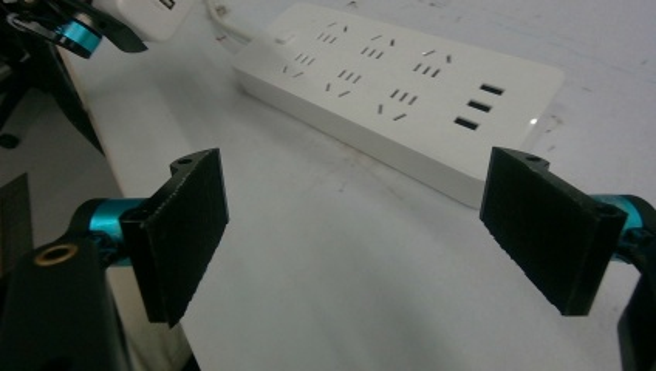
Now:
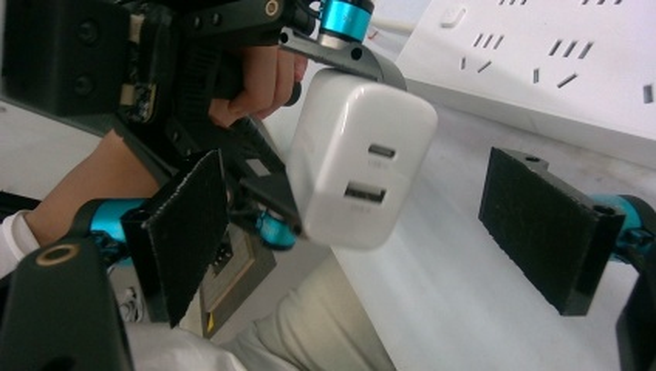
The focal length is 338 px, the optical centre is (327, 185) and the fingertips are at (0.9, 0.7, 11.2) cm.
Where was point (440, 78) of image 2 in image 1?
[266, 74]
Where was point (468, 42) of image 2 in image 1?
[291, 56]
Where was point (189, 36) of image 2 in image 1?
out of view
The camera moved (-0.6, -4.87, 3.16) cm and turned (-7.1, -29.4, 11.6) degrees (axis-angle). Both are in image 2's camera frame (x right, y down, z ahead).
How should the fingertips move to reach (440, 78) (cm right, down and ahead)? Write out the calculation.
In image 1: (266, 74)
Lens distortion: small
With the camera's turn undone = (266, 74) rotated by (7.1, 29.4, -11.6) degrees = (417, 19)
Shift in y = 19 − 78 = -59 px
Pixels from centre = 19 − 185 = -166 px
Depth = (focal length × move down − pixels from centre × move ahead) / shift = (338 × (-4.87) − (-166) × 3.16) / (-59) = (-1646.06 − (-524.56)) / (-59) = -1121.5 / (-59) = 19.0 cm
Right of the camera = (x − centre x) × depth / focal length = (440 − 327) × 19.0 / 338 = 6.4 cm
Down from the camera = (y − centre y) × depth / focal length = (78 − 185) × 19.0 / 338 = -6.0 cm
From the fingertips = (right, down, depth) − fingertips = (6.4, -6.0, 19.0) − (0.9, 0.7, 11.2) = (5.5, -6.7, 7.8) cm
Between the fingers? no
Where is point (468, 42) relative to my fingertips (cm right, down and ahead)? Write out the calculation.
In image 1: (291, 56)
Lens distortion: small
With the camera's turn undone = (291, 56) rotated by (7.1, 29.4, -11.6) degrees = (440, -13)
Shift in y = -13 − 42 = -55 px
Pixels from centre = -13 − 185 = -198 px
Depth = (focal length × move down − pixels from centre × move ahead) / shift = (338 × (-4.87) − (-198) × 3.16) / (-55) = (-1646.06 − (-625.68)) / (-55) = -1020.38 / (-55) = 18.6 cm
Right of the camera = (x − centre x) × depth / focal length = (468 − 327) × 18.6 / 338 = 7.8 cm
Down from the camera = (y − centre y) × depth / focal length = (42 − 185) × 18.6 / 338 = -7.9 cm
From the fingertips = (right, down, depth) − fingertips = (7.8, -7.9, 18.6) − (0.9, 0.7, 11.2) = (6.9, -8.6, 7.4) cm
Between the fingers? no
